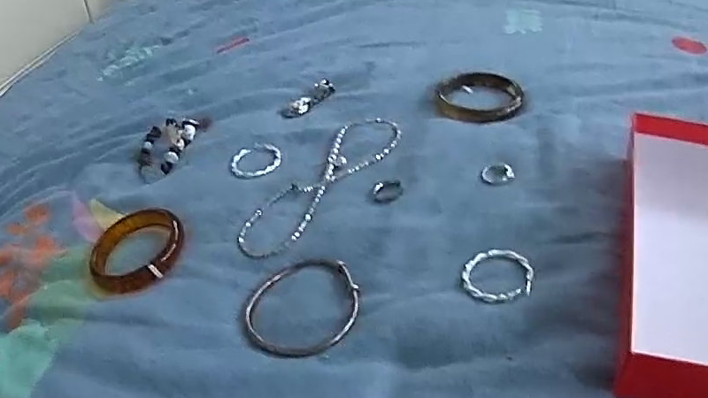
The width of the silver charm at pixel column 496, row 253 is 1.6 inches.
